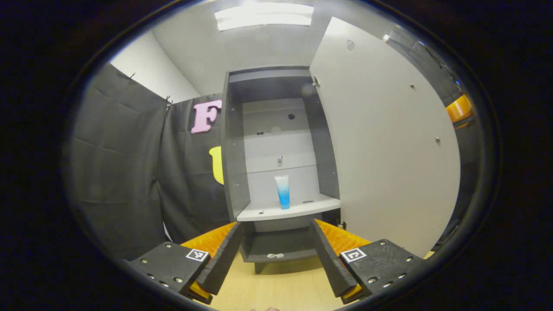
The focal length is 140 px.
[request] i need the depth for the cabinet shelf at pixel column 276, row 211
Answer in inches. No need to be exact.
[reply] 19
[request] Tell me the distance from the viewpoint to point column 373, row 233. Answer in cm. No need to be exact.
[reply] 24
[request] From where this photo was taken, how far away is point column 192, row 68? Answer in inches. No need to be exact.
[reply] 63
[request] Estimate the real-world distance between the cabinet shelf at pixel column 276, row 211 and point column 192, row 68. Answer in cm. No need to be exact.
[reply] 273
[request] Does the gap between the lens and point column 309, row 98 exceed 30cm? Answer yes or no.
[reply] yes
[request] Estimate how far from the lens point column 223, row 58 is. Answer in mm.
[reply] 1597
